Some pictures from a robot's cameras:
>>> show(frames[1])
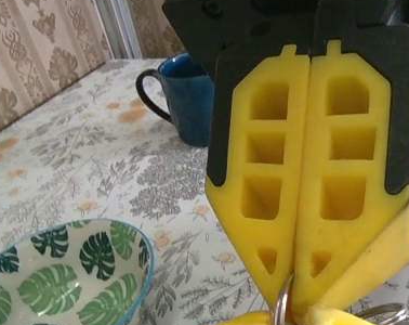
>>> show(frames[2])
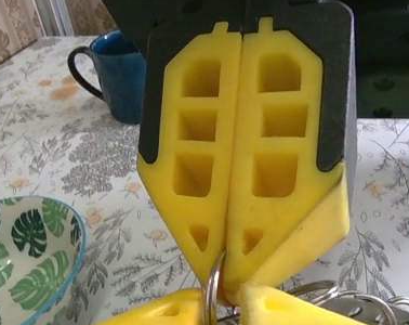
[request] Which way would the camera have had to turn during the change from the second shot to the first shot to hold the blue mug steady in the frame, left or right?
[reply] right
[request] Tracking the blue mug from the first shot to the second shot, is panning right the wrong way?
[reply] yes
